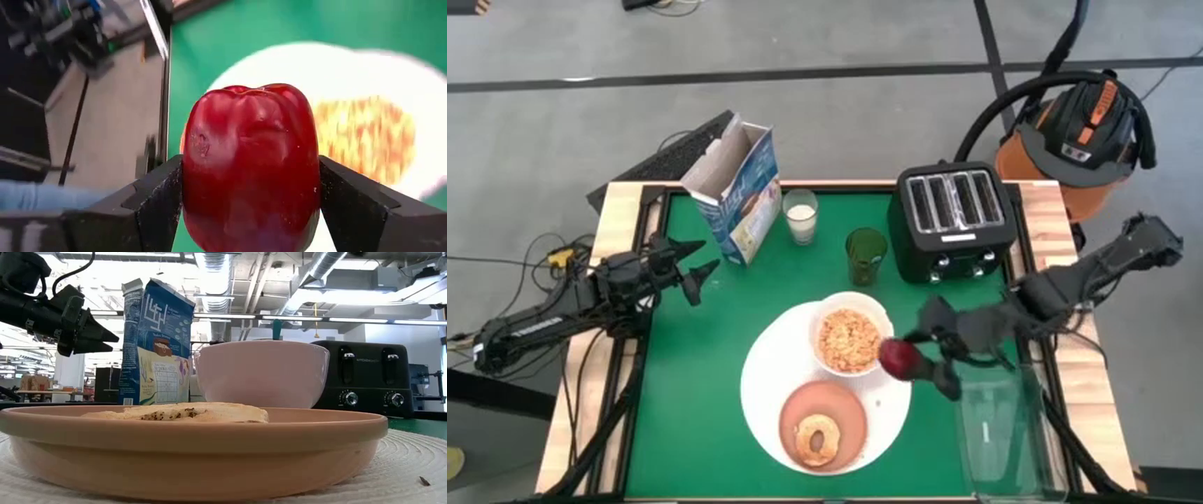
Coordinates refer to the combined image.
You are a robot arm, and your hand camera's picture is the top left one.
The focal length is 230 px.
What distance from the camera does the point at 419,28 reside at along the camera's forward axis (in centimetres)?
39.7

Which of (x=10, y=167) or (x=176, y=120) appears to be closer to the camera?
(x=176, y=120)

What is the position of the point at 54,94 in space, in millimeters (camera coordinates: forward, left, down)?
(2629, 1999, -385)

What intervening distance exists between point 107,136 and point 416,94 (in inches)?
78.37

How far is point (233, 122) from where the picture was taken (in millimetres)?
84

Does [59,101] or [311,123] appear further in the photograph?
[59,101]

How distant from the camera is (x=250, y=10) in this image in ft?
1.99

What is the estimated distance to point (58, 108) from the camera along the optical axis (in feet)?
7.93

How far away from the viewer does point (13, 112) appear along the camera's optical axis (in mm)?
2096

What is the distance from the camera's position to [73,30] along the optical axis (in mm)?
535

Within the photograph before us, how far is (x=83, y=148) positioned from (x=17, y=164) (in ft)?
1.63

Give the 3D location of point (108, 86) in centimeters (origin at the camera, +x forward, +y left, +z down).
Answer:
(223.3, 114.6, -40.2)

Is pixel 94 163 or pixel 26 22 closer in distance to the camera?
pixel 26 22

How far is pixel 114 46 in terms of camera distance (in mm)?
726

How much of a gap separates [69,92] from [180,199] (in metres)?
2.98

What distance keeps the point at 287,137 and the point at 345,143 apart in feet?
0.78

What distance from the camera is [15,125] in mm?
2021
